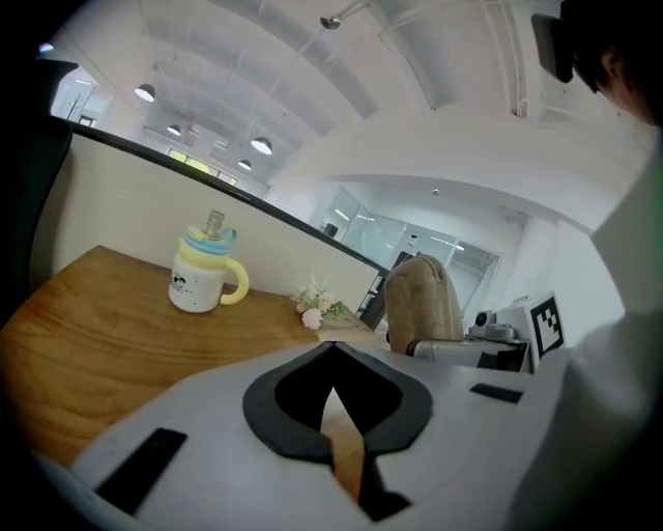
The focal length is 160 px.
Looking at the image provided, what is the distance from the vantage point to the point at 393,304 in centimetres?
14.6

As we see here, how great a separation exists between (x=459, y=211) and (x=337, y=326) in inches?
141.75

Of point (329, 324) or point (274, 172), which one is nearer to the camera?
point (329, 324)

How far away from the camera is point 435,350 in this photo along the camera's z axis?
94 mm

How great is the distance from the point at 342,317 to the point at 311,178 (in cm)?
351.7

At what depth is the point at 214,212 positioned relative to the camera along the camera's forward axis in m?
0.26

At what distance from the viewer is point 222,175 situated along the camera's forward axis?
13.799ft

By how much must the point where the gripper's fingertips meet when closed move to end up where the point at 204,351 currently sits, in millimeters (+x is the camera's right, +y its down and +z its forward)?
(-230, 97, 97)

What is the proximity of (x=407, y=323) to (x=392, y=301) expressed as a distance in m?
0.03

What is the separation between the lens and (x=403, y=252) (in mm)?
1508

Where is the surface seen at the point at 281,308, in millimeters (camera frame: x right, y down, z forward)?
(-167, 142, 487)

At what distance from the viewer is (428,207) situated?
309.8 cm

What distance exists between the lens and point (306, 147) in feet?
12.23

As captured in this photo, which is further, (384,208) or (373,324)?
(384,208)

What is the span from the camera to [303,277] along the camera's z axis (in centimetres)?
63.8

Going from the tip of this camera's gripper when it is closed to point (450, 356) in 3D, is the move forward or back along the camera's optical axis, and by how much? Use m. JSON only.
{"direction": "back", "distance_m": 0.023}

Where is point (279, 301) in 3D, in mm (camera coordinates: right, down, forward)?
(-185, 127, 522)

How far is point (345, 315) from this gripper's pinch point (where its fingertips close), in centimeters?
61.3

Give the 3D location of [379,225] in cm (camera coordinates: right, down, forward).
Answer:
(126.1, -105.1, 400.3)

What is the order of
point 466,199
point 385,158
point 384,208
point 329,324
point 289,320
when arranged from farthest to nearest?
1. point 384,208
2. point 466,199
3. point 385,158
4. point 329,324
5. point 289,320

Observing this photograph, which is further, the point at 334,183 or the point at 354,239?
the point at 354,239

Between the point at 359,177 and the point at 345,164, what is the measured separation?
0.46 metres

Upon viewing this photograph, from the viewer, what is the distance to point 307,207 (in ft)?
10.94

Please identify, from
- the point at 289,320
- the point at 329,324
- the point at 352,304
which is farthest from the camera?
the point at 352,304

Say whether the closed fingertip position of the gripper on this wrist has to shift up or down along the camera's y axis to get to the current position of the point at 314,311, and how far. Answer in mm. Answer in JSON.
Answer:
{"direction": "down", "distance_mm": 89}

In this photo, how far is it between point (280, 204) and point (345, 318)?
4.40m

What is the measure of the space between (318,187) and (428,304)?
11.595 feet
